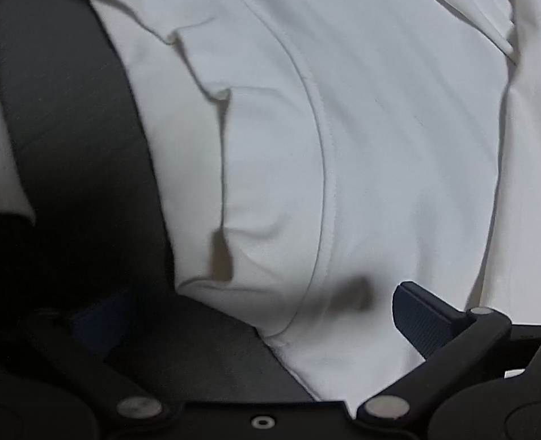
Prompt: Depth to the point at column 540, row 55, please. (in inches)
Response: 7.4 inches

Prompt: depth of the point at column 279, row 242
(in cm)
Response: 14.7 centimetres

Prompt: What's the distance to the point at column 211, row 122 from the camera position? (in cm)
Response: 14.9 centimetres

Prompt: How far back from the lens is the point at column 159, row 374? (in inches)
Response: 5.5 inches

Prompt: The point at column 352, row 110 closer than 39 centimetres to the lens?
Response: yes

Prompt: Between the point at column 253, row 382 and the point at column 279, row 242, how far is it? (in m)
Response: 0.053 metres

